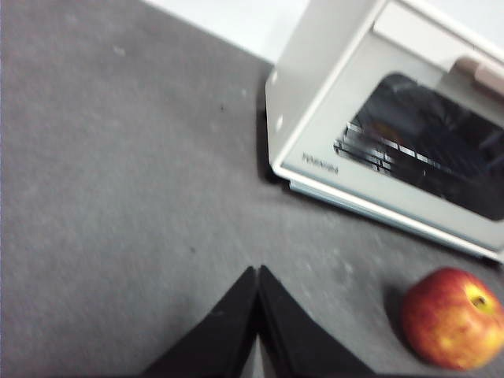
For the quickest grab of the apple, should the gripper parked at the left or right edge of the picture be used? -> Right.
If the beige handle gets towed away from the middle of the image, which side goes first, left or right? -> Right.
